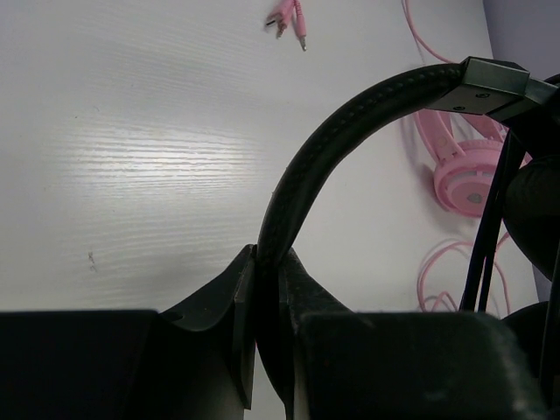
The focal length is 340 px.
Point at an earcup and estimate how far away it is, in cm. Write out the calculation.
Location: (461, 178)
Edge pixels: (452, 210), (474, 140)
Apparent size = √((474 - 452)² + (210 - 140)²) = 73 px
Physical size ≈ 9.5 cm
Depth = focal length × physical size / apparent size = 340 × 9.5 / 73 = 44.2 cm
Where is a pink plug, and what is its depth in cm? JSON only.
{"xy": [281, 17], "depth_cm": 33.9}
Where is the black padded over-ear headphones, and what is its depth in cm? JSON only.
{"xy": [496, 89], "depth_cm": 11.9}
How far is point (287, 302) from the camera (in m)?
0.085
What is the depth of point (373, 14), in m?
0.441
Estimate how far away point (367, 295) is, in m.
0.361
